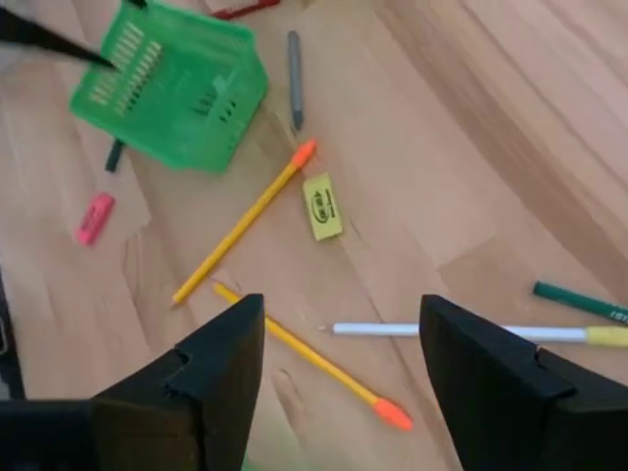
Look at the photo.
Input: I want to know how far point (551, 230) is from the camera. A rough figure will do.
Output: 257 mm.
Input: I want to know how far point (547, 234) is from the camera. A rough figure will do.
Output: 258 mm.
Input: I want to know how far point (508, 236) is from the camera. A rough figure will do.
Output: 265 mm.
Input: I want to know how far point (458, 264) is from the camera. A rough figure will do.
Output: 272 mm.
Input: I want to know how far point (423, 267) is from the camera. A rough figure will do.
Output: 280 mm.
